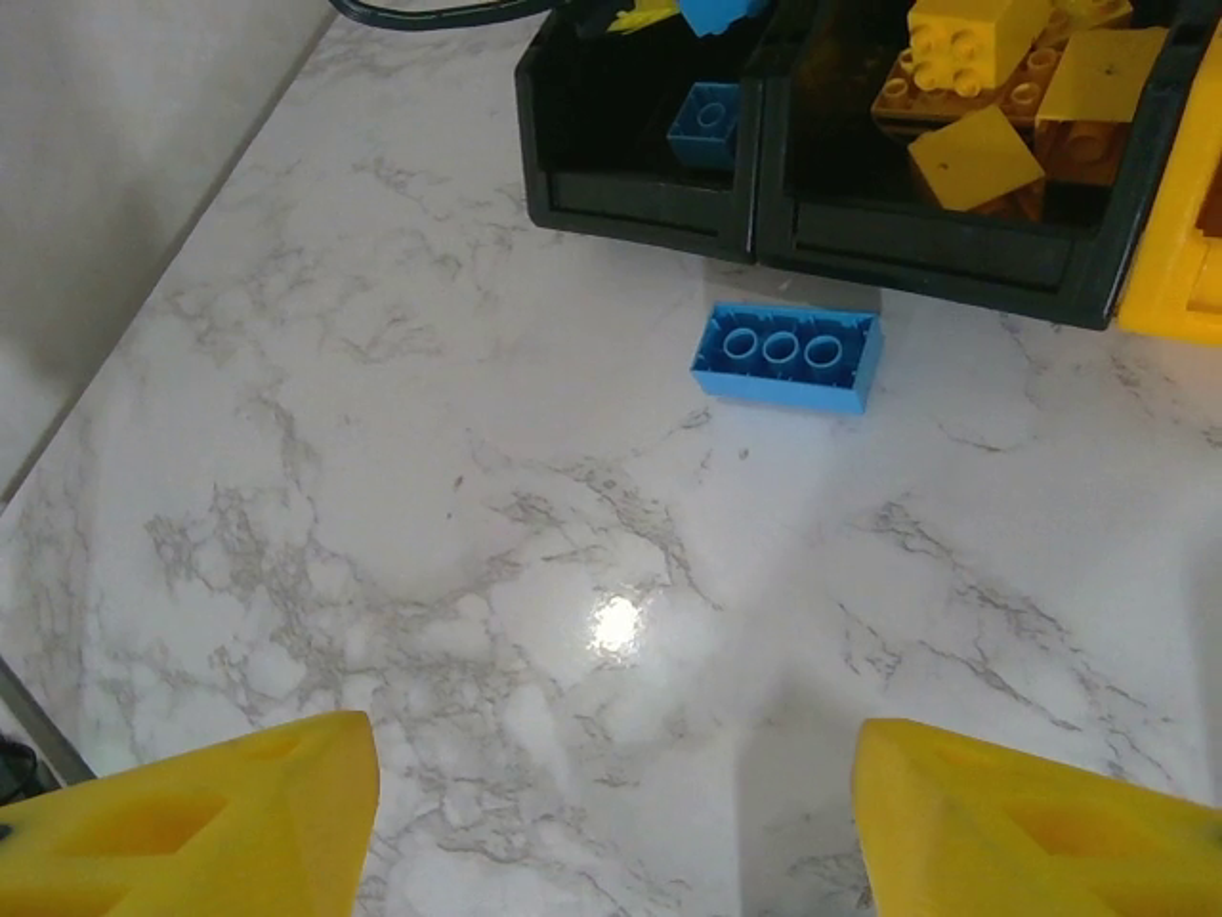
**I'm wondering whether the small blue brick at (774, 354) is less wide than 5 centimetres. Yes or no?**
yes

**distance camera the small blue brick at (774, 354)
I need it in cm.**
28.2

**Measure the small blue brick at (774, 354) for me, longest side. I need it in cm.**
6.6

